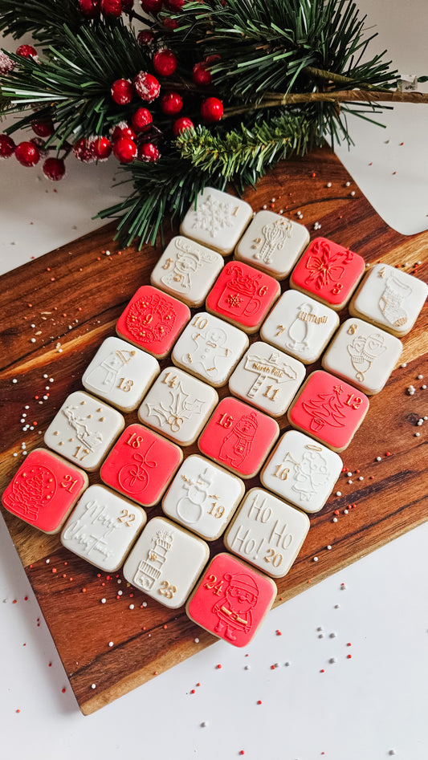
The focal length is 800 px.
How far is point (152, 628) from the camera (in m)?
0.409
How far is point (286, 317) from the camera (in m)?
0.422
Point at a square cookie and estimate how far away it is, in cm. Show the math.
Position in the image: (166, 562)
Edge pixels: (159, 602), (173, 522)
Size in the image = sqrt((173 - 159)**2 + (602 - 522)**2) = 81 px
Real size ~ 4.1 cm
Distance = focal length * real size / size in the image = 800 * 4.1 / 81 = 40.5 cm
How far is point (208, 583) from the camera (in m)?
0.404
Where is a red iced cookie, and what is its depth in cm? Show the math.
Position in the image: (231, 599)
Edge pixels: (222, 638), (241, 562)
Size in the image = sqrt((241 - 222)**2 + (638 - 562)**2) = 78 px
Real size ~ 4.0 cm
Distance = focal length * real size / size in the image = 800 * 4.0 / 78 = 41.0 cm
